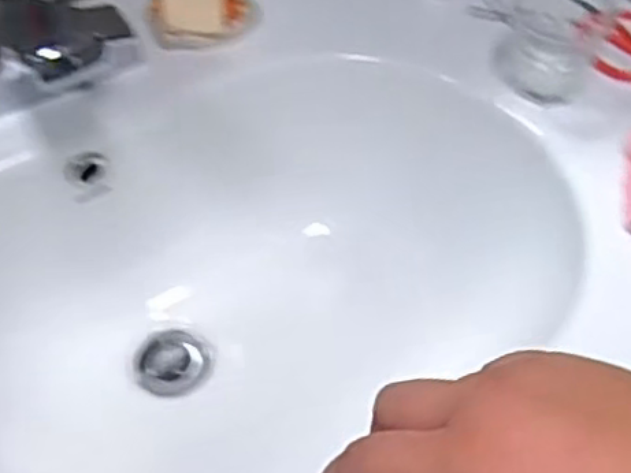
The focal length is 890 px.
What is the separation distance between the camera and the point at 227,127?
2.279ft

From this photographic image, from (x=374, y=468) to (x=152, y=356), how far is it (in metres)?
0.493

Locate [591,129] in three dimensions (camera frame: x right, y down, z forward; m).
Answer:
(0.201, -0.078, 0.636)

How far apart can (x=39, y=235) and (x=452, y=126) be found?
319mm

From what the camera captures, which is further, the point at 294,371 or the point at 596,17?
the point at 294,371

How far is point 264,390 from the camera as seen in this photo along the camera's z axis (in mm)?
743

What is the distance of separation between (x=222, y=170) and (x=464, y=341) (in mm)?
240

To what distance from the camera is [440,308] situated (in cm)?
72.2

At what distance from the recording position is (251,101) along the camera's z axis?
69.1 centimetres

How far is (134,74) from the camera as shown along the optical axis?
662mm

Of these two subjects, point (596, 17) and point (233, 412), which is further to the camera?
point (233, 412)

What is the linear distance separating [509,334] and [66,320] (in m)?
0.347

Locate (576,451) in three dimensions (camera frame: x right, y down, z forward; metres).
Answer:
(0.070, 0.058, 0.233)

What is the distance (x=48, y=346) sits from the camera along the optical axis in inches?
26.84

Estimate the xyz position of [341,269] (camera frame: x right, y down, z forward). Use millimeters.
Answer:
(22, 28, 735)

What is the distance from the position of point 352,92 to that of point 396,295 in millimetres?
172

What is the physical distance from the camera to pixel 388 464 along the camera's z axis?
248 mm

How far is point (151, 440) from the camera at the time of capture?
0.719 meters

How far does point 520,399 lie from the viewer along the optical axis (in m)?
0.247

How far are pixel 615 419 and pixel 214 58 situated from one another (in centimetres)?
50.0
